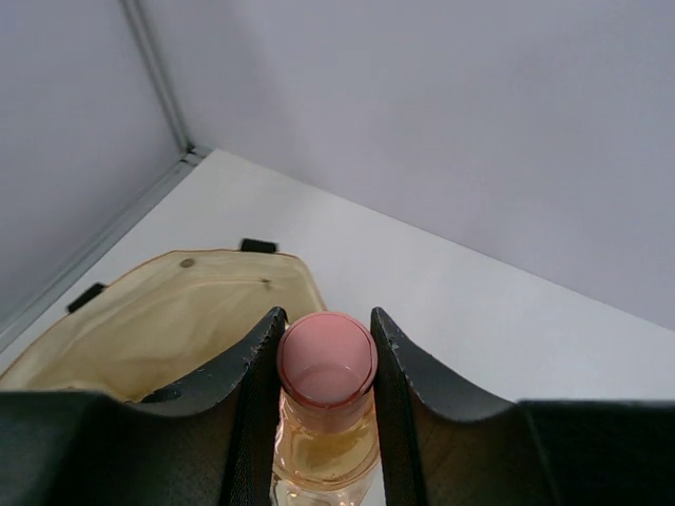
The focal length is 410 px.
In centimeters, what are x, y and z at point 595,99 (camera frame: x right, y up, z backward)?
(29.4, 17.9, -46.6)

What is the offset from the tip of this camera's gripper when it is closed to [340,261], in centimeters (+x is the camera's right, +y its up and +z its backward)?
(0.9, 1.0, -59.7)

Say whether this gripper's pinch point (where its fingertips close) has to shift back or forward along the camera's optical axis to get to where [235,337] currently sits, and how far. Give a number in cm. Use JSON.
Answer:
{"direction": "forward", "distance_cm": 41.9}

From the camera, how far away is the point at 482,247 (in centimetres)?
73.9

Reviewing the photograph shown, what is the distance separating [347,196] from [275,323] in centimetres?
71.1

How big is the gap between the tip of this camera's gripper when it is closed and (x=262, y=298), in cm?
34.4

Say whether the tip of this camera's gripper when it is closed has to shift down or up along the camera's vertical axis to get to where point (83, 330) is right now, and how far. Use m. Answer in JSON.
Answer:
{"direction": "down", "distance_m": 0.050}

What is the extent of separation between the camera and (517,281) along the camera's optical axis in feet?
2.370

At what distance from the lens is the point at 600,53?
431 millimetres

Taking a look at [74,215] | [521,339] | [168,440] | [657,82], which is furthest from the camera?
[74,215]

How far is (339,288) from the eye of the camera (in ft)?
2.347

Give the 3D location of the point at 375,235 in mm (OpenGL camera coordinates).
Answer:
(73, 40, -781)

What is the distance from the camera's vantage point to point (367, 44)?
55.8 centimetres

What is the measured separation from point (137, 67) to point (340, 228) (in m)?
0.489

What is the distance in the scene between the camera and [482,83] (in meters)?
0.519

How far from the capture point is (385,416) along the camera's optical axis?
0.103 meters

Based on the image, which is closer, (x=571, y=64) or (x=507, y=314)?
(x=571, y=64)

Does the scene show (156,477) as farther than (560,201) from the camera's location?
No

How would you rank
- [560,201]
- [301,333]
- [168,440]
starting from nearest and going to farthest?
[168,440]
[301,333]
[560,201]

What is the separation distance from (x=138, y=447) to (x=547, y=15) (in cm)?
53.2

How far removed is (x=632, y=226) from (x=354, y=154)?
0.431 m

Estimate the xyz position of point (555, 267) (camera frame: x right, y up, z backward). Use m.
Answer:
(0.365, -0.018, -0.687)

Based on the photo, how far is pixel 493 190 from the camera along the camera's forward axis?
633 millimetres

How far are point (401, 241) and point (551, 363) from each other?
31.7 centimetres

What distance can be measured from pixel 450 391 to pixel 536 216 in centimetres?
62.7

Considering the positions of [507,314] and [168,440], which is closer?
[168,440]

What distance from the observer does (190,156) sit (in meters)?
0.955
